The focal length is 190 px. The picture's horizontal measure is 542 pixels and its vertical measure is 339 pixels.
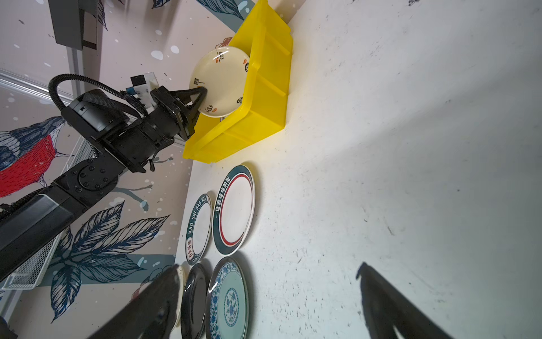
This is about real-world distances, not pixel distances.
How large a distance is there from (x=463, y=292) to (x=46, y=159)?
990 mm

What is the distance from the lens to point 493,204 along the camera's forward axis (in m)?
0.14

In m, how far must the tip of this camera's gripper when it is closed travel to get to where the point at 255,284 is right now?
0.26

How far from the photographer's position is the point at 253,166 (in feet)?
1.37

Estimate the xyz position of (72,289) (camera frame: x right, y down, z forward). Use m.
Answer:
(-0.586, 0.340, 0.560)

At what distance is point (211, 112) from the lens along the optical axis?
420 millimetres

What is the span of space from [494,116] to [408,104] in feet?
0.21

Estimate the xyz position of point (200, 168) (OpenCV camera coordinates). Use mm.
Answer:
(-268, 8, 731)

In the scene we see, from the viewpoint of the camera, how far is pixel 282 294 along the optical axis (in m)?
0.26

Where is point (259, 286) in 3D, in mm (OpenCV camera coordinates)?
(-18, 179, 302)

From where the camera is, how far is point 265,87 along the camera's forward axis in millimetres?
339

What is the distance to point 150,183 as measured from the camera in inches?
30.54

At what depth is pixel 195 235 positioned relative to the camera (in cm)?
56.8

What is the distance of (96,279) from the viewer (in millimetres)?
597

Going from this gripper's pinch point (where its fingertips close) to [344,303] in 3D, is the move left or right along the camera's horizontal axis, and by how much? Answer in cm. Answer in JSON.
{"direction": "right", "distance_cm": 7.8}

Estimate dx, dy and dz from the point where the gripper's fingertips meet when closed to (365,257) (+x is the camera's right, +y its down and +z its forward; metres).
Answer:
(0.098, 0.037, 0.099)

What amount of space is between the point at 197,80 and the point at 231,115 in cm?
18.6

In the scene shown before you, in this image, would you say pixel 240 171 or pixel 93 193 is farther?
pixel 240 171

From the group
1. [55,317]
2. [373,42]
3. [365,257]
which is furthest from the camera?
[55,317]

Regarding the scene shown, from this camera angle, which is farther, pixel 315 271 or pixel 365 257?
pixel 315 271

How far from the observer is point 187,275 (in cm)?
55.3

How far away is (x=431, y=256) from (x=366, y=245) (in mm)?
53

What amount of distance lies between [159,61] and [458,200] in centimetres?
73.3

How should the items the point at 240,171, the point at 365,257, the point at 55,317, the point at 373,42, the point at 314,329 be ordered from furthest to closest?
the point at 55,317 → the point at 240,171 → the point at 373,42 → the point at 314,329 → the point at 365,257

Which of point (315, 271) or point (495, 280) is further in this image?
point (315, 271)

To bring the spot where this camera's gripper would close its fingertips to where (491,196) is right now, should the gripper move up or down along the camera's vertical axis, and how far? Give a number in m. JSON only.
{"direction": "up", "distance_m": 0.030}

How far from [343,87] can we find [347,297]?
25.0cm
